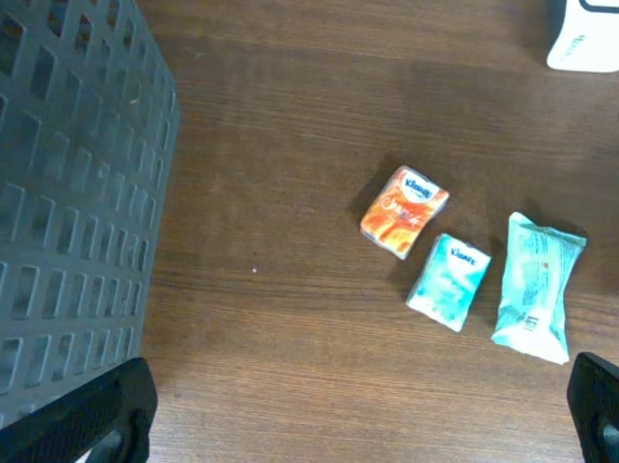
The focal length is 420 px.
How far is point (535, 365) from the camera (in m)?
0.40
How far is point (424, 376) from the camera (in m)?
0.39
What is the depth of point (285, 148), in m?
0.43
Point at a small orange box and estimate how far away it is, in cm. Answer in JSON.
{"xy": [408, 204], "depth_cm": 39.5}
